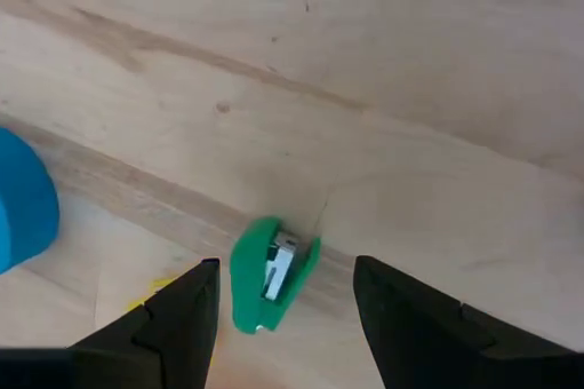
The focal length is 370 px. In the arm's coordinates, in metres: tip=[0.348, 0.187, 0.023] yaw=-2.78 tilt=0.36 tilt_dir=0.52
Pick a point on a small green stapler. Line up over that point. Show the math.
Small green stapler: pixel (272, 275)
Going straight down, the gripper lands at: (295, 254)
Offset right in the image ≈ -0.006 m
Offset up in the image ≈ -0.006 m
Image right, in the arm's axes = (cos(yaw), sin(yaw)) = (cos(-2.78), sin(-2.78)) = (-0.935, -0.354)
Image up, in the arm's axes = (-sin(yaw), cos(yaw)) = (0.354, -0.935)
Move = offset right × image right + offset up × image up = -0.006 × (-0.935, -0.354) + (-0.006) × (0.354, -0.935) = (0.003, 0.008) m
Goal = tip + move = (0.348, 0.187) + (0.003, 0.008) = (0.351, 0.195) m
Distance to move = √(0.003² + 0.008²) = 0.009 m
Lined up before the move (within 0.02 m)? 0.009 < 0.02, so yes
